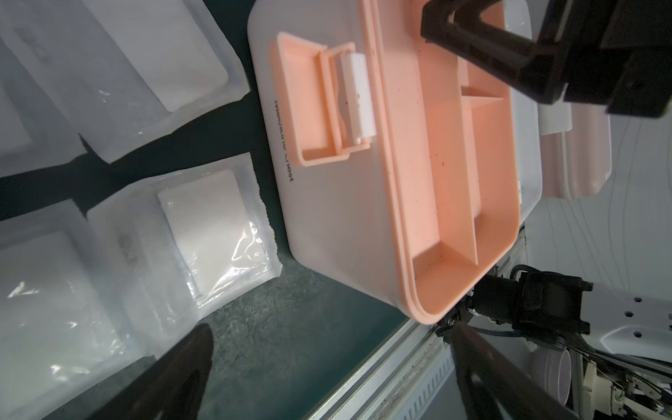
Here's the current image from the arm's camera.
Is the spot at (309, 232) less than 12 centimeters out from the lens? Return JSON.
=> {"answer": false}
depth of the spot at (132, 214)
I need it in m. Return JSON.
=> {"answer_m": 0.149}
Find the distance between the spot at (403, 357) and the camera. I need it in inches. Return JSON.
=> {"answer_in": 12.7}
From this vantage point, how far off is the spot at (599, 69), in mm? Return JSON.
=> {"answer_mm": 83}
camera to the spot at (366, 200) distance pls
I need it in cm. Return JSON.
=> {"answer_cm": 12.0}
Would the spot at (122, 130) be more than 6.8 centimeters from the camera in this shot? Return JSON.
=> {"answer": true}
